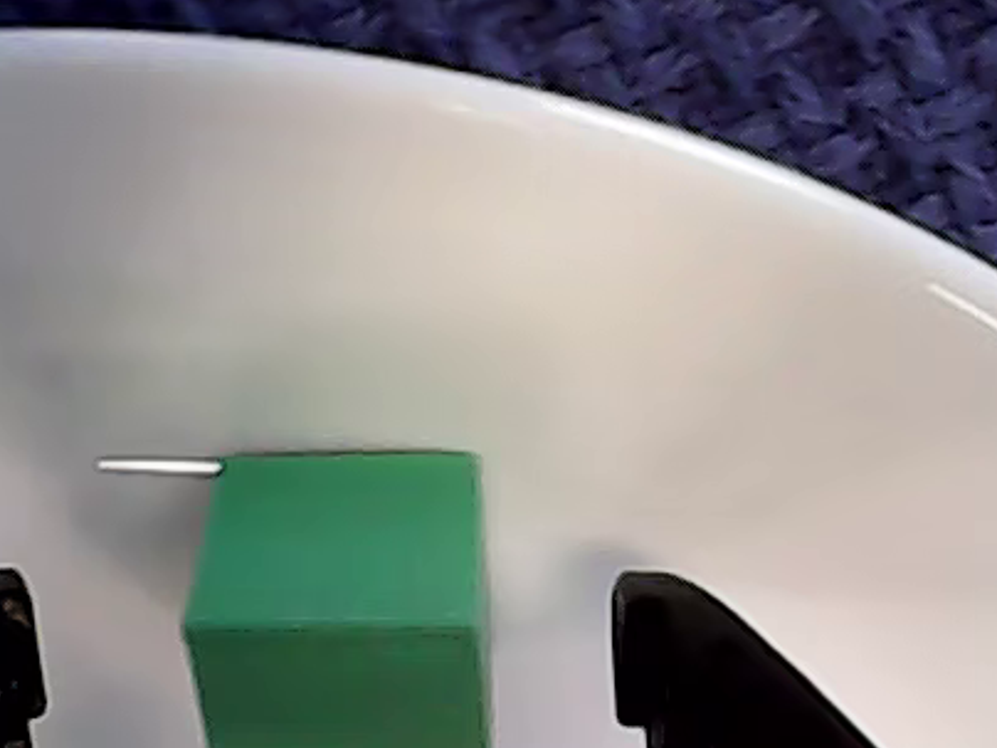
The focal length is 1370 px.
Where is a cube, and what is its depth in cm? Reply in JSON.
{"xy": [334, 618], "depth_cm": 9.1}
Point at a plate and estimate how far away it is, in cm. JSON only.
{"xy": [652, 408], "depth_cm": 10.4}
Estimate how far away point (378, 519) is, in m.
0.101
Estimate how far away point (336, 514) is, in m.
0.101
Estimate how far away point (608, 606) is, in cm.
11.6
